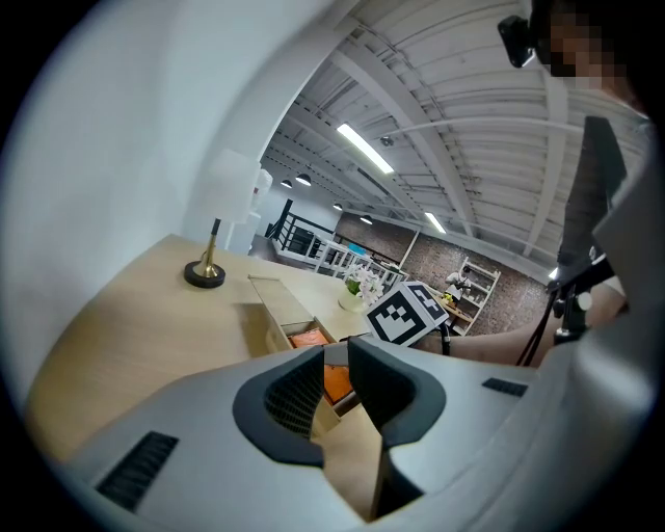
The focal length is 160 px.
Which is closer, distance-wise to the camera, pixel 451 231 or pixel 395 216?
pixel 451 231

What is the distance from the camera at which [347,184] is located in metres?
4.515

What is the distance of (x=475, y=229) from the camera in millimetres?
3407

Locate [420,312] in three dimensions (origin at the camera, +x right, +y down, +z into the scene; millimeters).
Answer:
(93, 51, 155)

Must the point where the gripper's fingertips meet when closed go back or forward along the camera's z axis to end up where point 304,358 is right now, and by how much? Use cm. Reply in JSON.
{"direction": "back", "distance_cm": 2.7}

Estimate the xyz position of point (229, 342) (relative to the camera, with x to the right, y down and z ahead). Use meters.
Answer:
(-0.223, 0.163, 0.275)

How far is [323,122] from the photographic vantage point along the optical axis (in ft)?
7.463

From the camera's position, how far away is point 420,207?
4.095m

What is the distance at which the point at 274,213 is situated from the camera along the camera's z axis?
469.0 cm

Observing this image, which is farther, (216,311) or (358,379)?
(216,311)

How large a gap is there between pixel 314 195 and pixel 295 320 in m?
5.150

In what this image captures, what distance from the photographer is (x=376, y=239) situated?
5.204 meters

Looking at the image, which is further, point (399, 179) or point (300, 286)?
point (399, 179)

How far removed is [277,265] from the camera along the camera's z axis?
787 mm

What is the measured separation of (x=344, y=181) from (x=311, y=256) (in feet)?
8.521

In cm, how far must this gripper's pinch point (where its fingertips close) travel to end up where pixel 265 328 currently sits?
33.4

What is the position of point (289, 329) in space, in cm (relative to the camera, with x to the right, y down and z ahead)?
(-10.2, 14.6, 33.1)

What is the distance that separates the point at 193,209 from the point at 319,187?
4742 millimetres

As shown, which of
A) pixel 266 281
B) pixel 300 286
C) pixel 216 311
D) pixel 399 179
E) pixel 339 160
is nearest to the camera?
pixel 216 311

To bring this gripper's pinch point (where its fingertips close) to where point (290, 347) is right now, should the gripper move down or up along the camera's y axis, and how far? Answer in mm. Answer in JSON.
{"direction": "down", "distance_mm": 90}

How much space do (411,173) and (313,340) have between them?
363.1 centimetres

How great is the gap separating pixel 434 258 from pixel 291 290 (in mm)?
4842

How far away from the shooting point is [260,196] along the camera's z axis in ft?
4.708

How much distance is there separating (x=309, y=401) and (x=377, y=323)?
12.1 centimetres

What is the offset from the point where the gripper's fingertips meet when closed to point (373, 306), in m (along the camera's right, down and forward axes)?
(0.041, -0.002, 0.079)

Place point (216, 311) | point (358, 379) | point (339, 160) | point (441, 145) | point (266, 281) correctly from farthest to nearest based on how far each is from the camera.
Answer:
1. point (339, 160)
2. point (441, 145)
3. point (266, 281)
4. point (216, 311)
5. point (358, 379)

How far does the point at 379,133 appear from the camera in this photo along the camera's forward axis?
2061 millimetres
